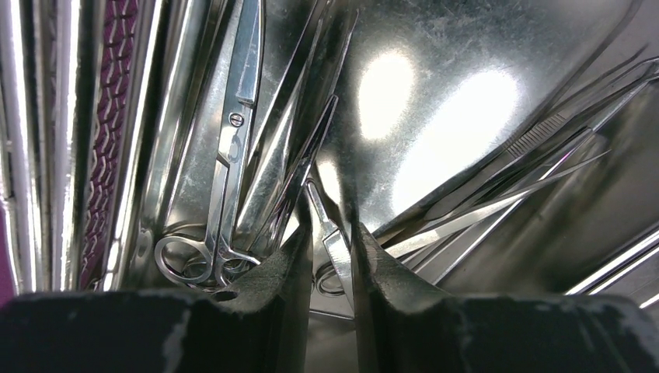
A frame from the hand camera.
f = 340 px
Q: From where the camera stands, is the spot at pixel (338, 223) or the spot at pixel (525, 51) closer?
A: The spot at pixel (525, 51).
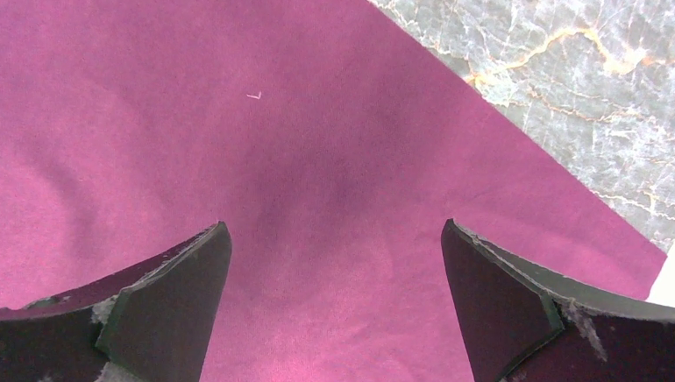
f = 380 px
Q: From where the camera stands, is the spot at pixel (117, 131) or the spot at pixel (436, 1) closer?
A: The spot at pixel (117, 131).
